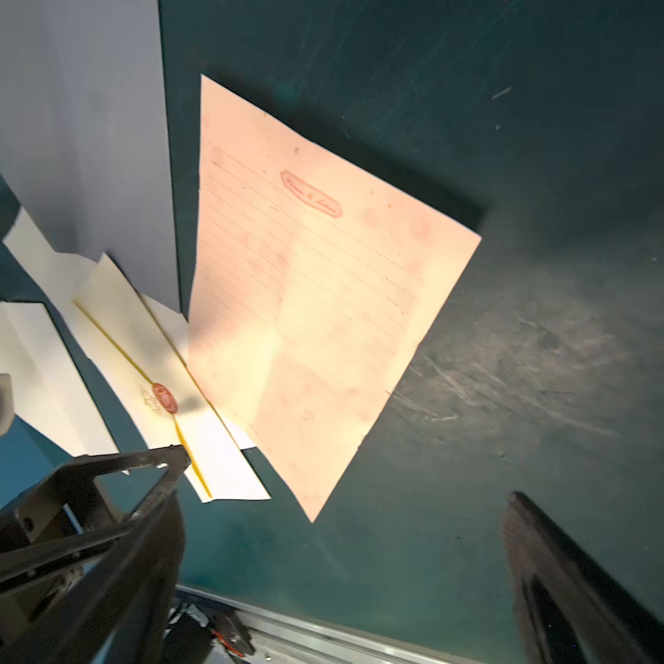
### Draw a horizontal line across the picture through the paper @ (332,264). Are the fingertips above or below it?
Below.

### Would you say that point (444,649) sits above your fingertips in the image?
No.

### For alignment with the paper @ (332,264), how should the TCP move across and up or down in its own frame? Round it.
0 cm left and 3 cm up.

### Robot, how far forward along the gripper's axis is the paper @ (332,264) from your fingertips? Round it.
Approx. 11 cm.

